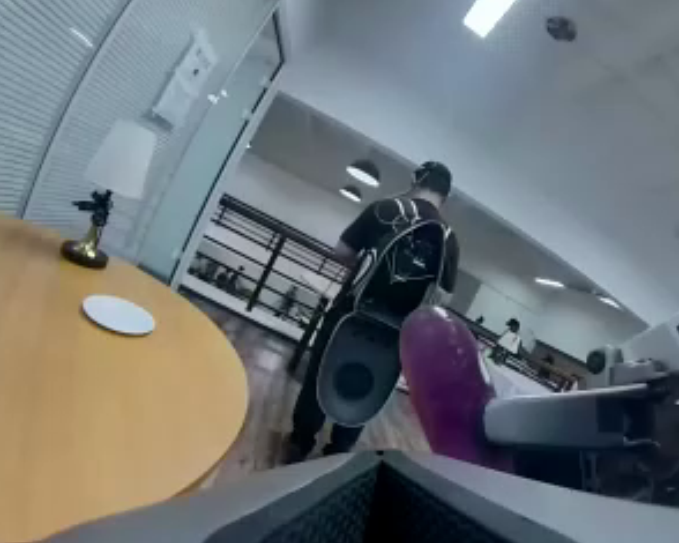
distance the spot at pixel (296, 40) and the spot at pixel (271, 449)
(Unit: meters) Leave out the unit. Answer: 3.126
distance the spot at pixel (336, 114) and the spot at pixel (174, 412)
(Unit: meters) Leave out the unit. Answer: 3.298
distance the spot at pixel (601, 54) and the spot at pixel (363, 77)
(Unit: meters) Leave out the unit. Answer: 2.154
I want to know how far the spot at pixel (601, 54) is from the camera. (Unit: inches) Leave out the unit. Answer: 76.6
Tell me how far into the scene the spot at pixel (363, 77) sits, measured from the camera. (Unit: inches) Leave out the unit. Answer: 127.4
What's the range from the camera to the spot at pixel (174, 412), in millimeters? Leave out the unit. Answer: 500
